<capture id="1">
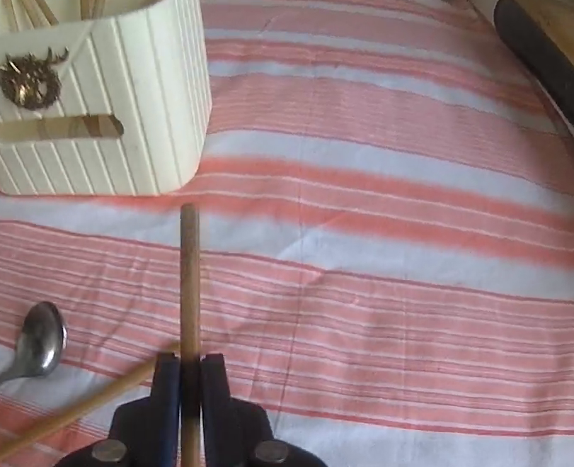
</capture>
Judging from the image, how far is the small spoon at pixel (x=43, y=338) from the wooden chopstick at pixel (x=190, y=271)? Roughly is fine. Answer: Close to 11 cm.
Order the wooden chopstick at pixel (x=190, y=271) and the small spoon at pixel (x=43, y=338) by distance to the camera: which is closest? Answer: Looks like the wooden chopstick.
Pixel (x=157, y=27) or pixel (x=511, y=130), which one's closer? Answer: Pretty sure it's pixel (x=157, y=27).
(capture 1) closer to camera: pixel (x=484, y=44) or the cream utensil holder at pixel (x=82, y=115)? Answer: The cream utensil holder at pixel (x=82, y=115), by the look of it.
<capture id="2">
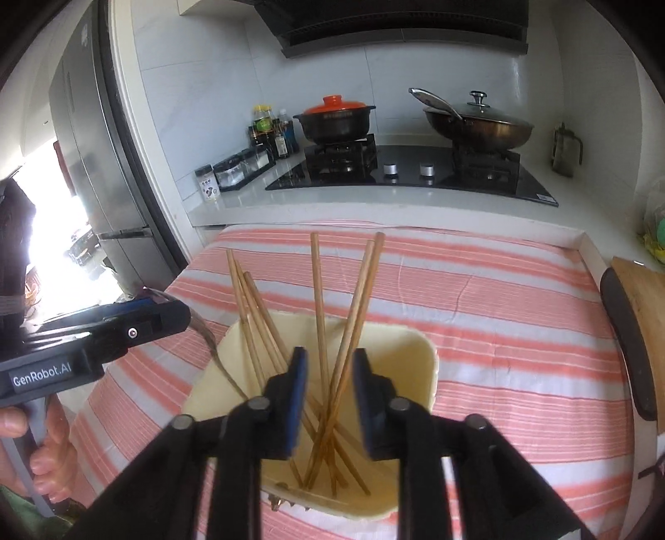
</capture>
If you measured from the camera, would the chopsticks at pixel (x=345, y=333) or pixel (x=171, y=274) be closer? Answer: The chopsticks at pixel (x=345, y=333) sits closer.
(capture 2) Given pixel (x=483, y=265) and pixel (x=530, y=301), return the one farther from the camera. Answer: Pixel (x=483, y=265) is the farther one.
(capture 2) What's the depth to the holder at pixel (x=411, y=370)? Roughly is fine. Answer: Estimated at 17 cm.
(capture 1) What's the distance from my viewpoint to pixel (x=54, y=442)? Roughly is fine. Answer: 17 cm.
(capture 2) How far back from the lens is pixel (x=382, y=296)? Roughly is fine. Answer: I'd say 37 cm.
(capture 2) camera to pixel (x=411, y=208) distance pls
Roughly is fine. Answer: 46 cm from the camera.
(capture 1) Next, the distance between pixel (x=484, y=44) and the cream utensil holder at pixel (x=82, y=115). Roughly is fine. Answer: Best guess: 48 cm.
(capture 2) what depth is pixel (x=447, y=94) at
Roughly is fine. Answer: 66 cm, roughly.
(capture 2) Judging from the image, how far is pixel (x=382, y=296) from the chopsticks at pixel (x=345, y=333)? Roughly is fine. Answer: It comes to 20 cm.
